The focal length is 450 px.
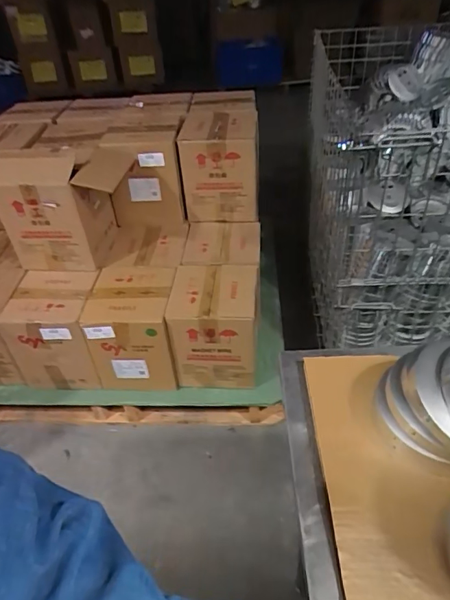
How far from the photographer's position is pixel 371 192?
4.463 ft

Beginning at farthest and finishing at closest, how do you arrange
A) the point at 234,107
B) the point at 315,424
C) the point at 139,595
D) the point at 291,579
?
the point at 234,107 → the point at 291,579 → the point at 315,424 → the point at 139,595

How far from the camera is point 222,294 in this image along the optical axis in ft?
3.88

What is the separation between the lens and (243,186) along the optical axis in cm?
135.2

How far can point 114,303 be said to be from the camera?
1.16 metres

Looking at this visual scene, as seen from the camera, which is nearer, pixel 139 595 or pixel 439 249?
pixel 139 595

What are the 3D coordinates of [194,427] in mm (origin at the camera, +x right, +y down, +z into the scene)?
(-87, 364, 1284)

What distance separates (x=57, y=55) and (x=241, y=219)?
178.5 centimetres

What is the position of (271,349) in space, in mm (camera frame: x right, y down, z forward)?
(141, 149, 1365)

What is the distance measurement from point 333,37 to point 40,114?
3.565ft

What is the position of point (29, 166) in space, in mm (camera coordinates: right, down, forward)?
(-479, -327, 1100)

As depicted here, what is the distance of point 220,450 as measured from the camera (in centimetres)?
123.3

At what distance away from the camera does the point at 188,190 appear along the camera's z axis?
136.2 centimetres

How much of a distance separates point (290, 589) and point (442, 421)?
0.77 m

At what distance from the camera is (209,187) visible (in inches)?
53.31

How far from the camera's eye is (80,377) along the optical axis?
4.048ft

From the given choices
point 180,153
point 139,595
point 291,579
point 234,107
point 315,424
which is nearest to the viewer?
point 139,595

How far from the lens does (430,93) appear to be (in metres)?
1.53

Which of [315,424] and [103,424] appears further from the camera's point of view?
[103,424]

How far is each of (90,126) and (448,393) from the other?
1295 millimetres

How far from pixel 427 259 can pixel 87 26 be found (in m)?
2.20

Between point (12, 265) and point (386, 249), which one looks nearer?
point (386, 249)

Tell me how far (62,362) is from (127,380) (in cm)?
17.9
